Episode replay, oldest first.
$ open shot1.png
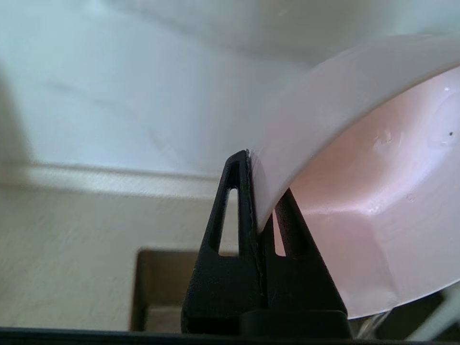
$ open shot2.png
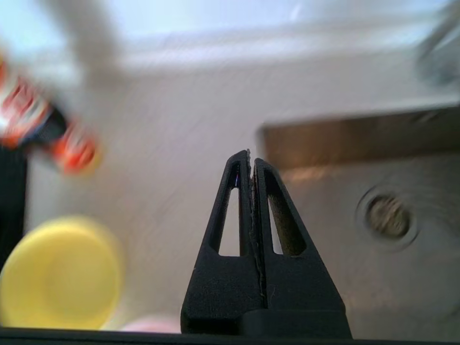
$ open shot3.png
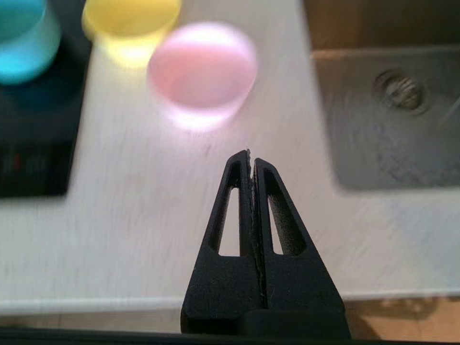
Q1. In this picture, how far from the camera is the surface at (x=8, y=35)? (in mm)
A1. 394 mm

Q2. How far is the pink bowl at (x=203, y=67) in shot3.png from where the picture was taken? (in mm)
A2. 397 mm

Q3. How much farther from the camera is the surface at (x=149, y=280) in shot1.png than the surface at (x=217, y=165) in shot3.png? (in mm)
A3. 113 mm

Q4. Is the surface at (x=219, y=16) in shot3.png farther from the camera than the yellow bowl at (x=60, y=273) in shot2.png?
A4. yes

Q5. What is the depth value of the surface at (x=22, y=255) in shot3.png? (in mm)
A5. 302 mm

